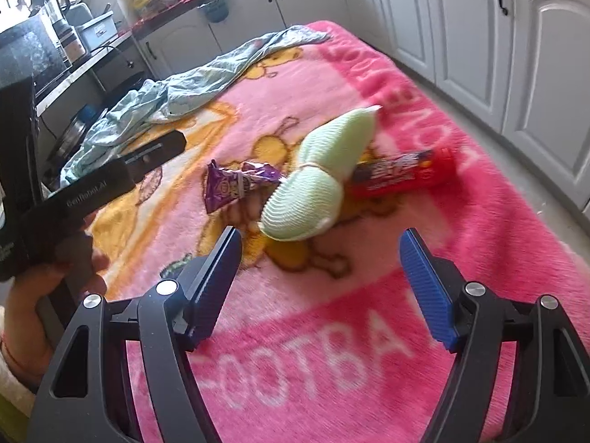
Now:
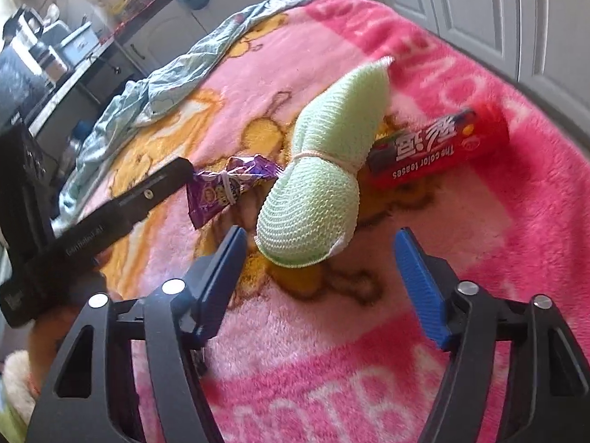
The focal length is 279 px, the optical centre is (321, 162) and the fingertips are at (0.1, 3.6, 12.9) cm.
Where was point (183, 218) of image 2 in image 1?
[194, 205]
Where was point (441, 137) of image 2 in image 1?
[406, 166]
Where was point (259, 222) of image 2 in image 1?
[264, 212]
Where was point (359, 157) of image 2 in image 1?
[347, 173]
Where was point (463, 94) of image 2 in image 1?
[432, 139]
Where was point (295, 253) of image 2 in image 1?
[290, 234]
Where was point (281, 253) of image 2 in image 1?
[279, 233]
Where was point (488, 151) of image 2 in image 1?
[441, 181]
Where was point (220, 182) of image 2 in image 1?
[235, 179]
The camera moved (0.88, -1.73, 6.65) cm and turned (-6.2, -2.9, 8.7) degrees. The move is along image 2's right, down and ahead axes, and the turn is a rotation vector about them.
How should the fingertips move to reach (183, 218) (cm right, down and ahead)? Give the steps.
Match in image 1: (194, 205)
Lens distortion: too large to triangulate
Depth ≈ 24.6 cm
Right of the camera ≈ -13.6 cm
Down from the camera ≈ 5.5 cm
From the fingertips = (right, down, depth) - fingertips = (-13.6, 5.5, 24.6) - (0.1, 3.6, 12.9) = (-13.7, 1.9, 11.7) cm
If I closed now, would that point be between the fingertips? no
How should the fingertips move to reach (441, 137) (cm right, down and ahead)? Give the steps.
Match in image 1: (406, 166)
Lens distortion: too large to triangulate
Depth ≈ 15.3 cm
Right of the camera ≈ 7.1 cm
Down from the camera ≈ -1.5 cm
From the fingertips = (right, down, depth) - fingertips = (7.1, -1.5, 15.3) - (0.1, 3.6, 12.9) = (7.0, -5.1, 2.4) cm
If I closed now, would that point be between the fingertips? no
